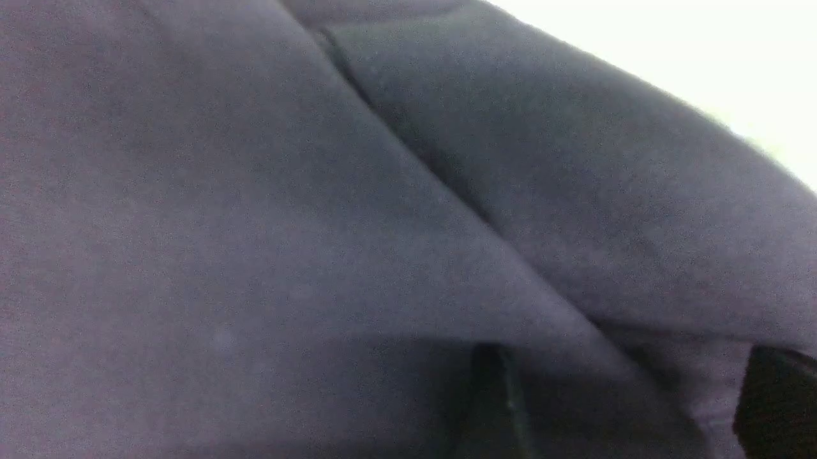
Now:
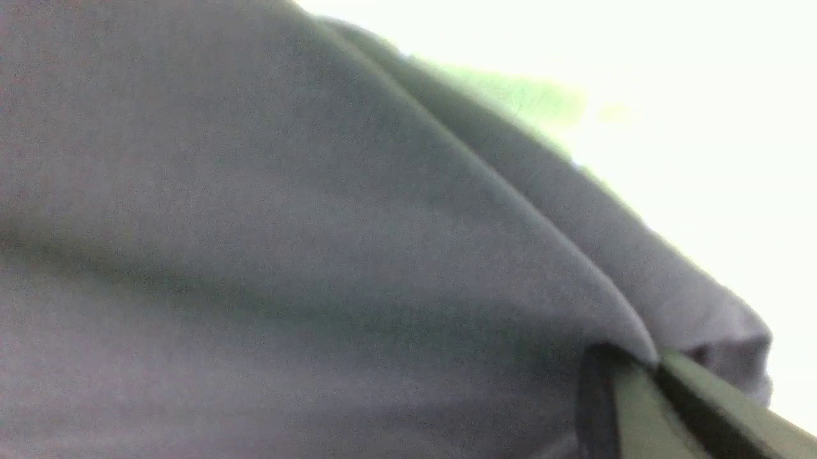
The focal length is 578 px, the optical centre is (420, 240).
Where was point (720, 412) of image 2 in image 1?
on the gripper
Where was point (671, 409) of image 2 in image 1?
on the gripper
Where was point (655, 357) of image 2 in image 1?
on the gripper
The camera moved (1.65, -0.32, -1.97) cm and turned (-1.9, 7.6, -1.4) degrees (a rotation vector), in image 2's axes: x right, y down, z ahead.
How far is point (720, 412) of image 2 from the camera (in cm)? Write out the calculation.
Match in image 1: it moves with the camera, so can't triangulate
Estimated depth ≈ 8.3 cm
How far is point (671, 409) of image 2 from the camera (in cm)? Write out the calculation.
Match in image 1: it moves with the camera, so can't triangulate
Estimated depth ≈ 8.7 cm
